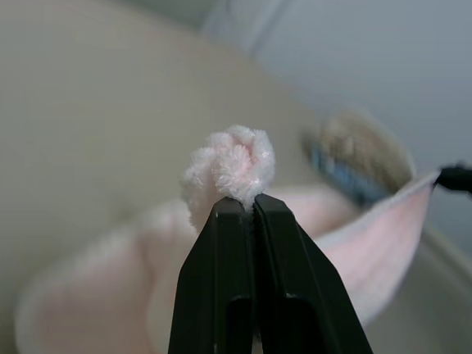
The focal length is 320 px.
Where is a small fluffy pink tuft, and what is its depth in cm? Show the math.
Location: (234, 167)
Edge pixels: (182, 192), (274, 153)
Span in pixels = √((274 − 182)² + (192 − 153)²) = 100 px
True span ≈ 3.2 cm
Distance from the camera = focal length × true span ÷ span in pixels = 320 × 3.2 ÷ 100 = 10.2 cm
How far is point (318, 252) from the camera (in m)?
0.069
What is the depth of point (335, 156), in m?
0.476
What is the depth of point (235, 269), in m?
0.063
